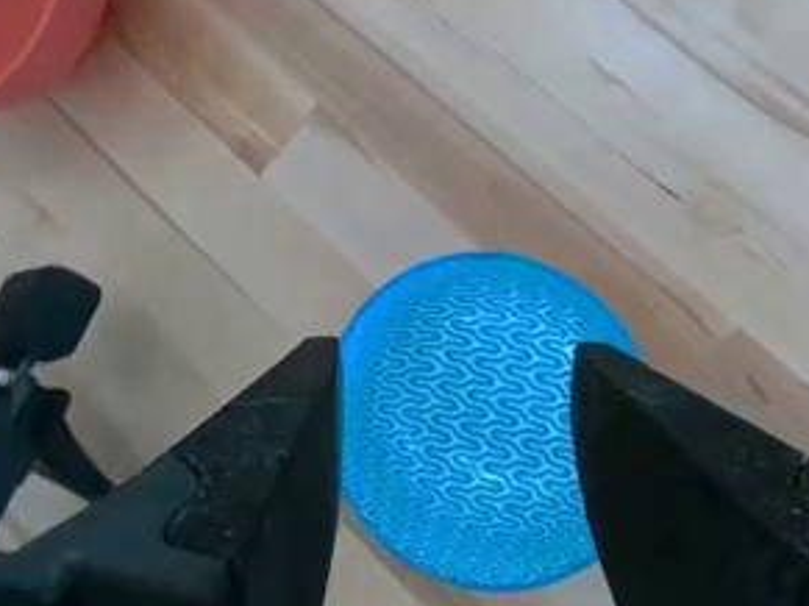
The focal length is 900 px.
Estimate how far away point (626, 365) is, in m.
0.095
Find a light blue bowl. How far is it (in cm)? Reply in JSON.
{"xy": [479, 412], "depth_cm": 33.2}
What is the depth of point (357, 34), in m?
0.406
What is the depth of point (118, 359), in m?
0.435
